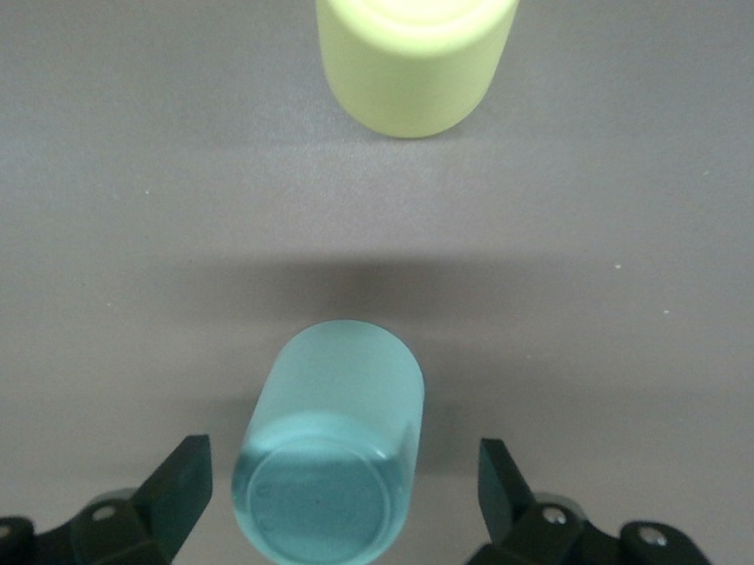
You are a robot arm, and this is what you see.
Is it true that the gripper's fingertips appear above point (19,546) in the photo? yes
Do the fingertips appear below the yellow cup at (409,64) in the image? yes
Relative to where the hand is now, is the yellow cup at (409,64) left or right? right
